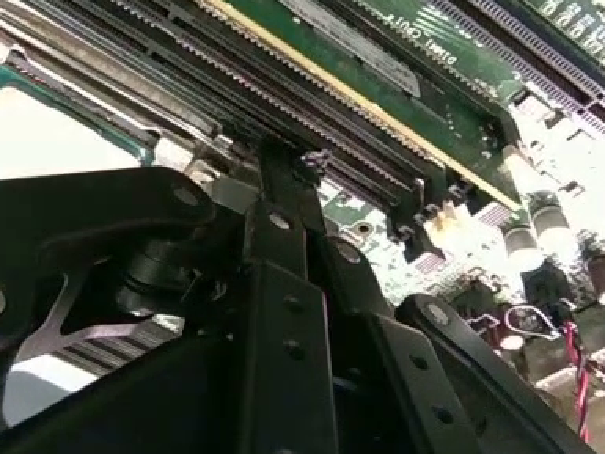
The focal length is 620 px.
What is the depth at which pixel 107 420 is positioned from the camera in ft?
0.21

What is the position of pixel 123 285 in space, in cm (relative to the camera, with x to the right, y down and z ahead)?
(-3.1, 1.0, 10.5)

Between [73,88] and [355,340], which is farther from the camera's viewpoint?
[73,88]

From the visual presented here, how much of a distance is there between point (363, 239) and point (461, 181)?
0.130 feet

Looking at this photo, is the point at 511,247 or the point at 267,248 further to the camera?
the point at 511,247

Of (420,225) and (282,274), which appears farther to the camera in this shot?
(420,225)

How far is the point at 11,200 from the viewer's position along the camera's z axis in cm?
8.4

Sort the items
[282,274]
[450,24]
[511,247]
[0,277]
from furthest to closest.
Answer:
[511,247] > [450,24] > [282,274] > [0,277]

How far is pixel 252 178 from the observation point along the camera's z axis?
138 millimetres

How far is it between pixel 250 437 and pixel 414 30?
9.8cm

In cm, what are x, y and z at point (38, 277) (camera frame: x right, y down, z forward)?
(-3.5, 0.7, 8.0)

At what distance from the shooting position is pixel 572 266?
0.578ft

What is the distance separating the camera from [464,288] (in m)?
0.18

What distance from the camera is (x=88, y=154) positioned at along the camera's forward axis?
15.0 cm

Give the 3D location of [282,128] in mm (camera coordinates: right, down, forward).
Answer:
(-5, -23, 147)

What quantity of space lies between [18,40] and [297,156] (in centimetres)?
7.0

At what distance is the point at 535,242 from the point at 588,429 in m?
0.06

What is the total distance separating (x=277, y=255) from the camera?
10.9 centimetres

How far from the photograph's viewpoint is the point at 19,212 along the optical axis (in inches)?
3.24

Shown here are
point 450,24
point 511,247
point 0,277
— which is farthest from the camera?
point 511,247

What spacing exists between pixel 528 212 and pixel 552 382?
0.177 feet

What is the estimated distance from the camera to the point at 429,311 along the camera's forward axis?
0.408ft

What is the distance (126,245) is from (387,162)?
0.243 ft
